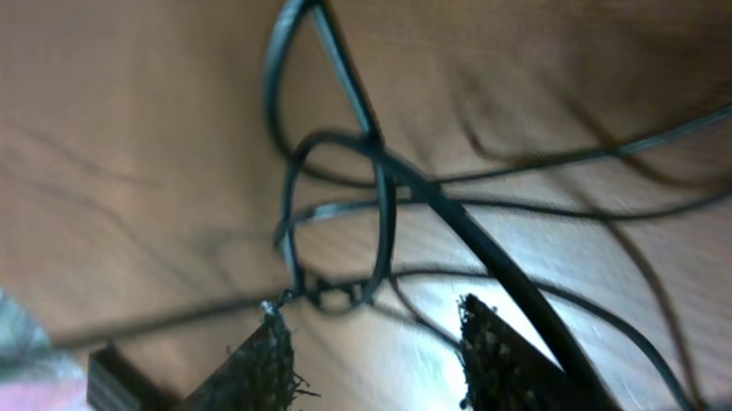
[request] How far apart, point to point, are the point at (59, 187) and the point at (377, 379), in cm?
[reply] It's about 44.3 cm.
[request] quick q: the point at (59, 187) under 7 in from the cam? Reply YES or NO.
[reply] NO.
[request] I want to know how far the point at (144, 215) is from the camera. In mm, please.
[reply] The camera is 370 mm from the point at (144, 215).
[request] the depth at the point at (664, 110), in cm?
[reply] The camera is 16.1 cm from the point at (664, 110).
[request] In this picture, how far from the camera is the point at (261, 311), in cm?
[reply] About 29.8 cm from the camera.
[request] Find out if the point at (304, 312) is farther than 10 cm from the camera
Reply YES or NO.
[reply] YES.
